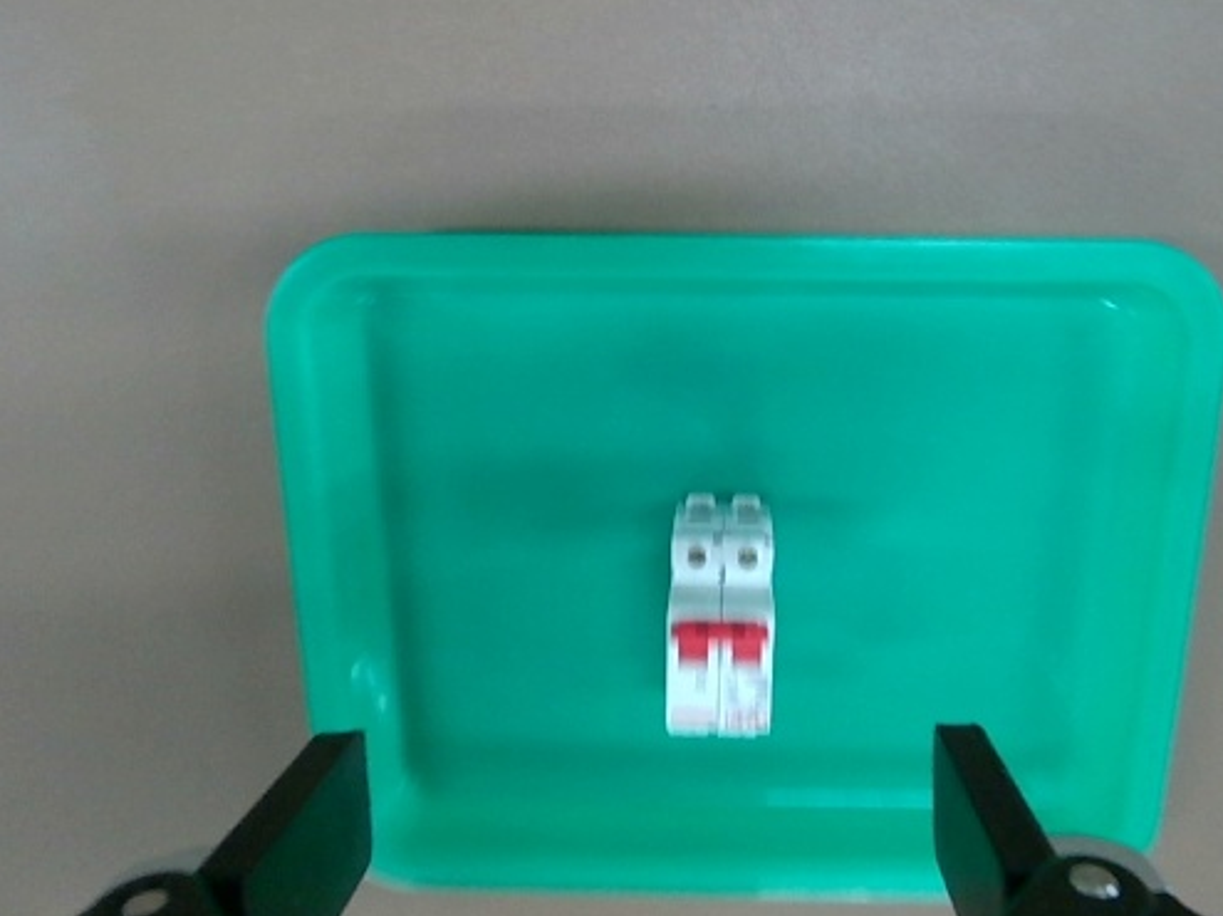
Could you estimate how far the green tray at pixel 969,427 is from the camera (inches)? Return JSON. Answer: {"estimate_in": 13.9}
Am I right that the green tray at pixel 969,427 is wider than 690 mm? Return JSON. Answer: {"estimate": false}
